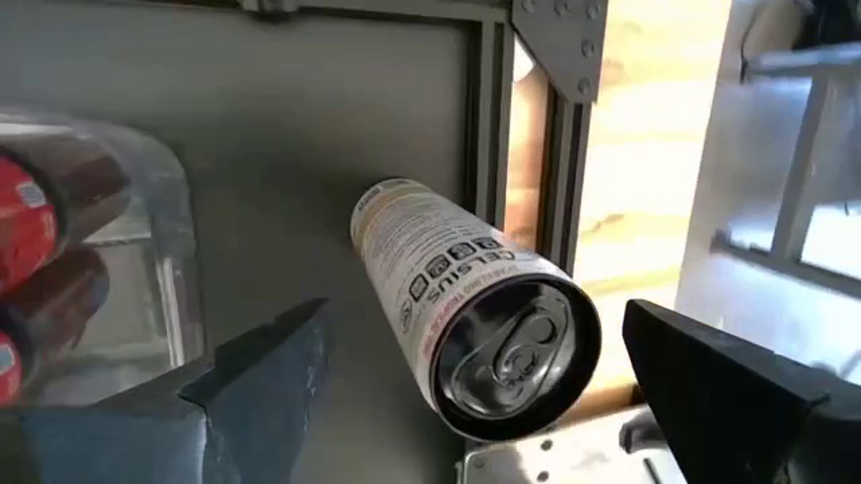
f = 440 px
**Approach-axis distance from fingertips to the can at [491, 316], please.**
about 0.011 m

